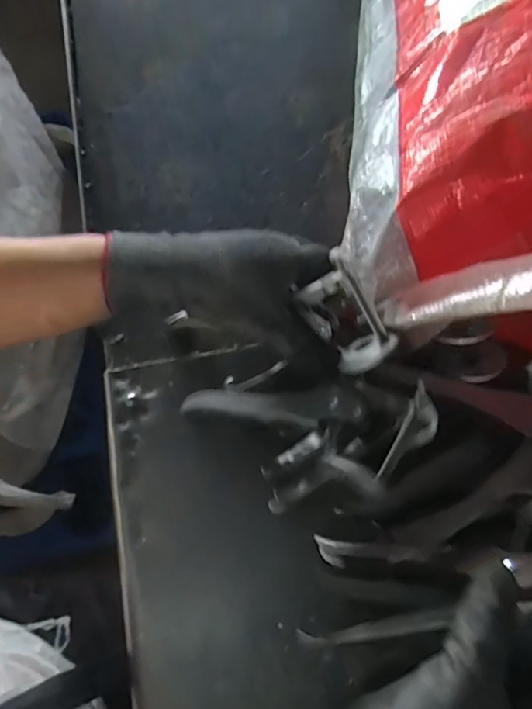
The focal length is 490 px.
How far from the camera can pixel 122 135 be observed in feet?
1.51

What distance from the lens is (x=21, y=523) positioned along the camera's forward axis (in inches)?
36.74

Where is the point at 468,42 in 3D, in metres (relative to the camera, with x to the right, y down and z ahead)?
(0.126, -0.194, 0.302)

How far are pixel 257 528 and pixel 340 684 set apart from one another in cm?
9.9

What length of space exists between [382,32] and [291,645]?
0.46 m

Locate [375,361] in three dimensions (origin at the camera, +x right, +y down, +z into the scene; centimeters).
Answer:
(6.5, 0.4, 28.7)

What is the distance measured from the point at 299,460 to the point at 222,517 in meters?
0.07

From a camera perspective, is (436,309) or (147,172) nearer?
(436,309)

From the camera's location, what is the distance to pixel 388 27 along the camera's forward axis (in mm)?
389

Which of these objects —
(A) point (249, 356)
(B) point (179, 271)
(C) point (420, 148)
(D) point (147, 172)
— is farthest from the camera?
(D) point (147, 172)

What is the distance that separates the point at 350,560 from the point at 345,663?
5.7 centimetres

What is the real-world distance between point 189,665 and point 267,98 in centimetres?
48.3

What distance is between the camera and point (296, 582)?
0.31 metres

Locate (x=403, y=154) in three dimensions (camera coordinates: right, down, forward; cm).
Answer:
(9.0, -13.0, 31.7)

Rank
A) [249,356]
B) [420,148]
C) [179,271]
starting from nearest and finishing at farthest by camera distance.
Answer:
[179,271] < [420,148] < [249,356]

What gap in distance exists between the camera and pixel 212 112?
0.47m

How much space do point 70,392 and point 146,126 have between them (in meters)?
0.69

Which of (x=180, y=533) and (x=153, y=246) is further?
(x=180, y=533)

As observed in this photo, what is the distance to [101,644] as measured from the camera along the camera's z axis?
14.65 inches

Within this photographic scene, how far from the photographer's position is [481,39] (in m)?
0.29

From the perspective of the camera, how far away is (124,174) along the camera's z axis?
44.4 cm

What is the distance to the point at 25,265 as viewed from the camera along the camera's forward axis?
0.26 m
